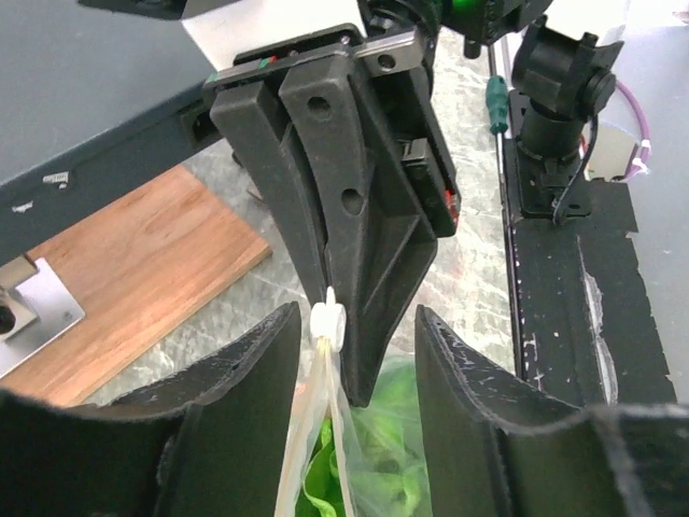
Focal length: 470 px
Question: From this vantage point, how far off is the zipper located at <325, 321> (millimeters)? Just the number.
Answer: 164

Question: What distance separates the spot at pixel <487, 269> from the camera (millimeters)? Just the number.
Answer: 440

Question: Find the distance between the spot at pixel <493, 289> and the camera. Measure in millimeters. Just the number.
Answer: 428

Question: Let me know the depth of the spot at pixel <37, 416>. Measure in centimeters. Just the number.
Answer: 4.0

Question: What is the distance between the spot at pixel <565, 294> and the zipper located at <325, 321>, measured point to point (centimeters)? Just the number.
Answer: 32.4

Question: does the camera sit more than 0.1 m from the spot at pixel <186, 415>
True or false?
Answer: False

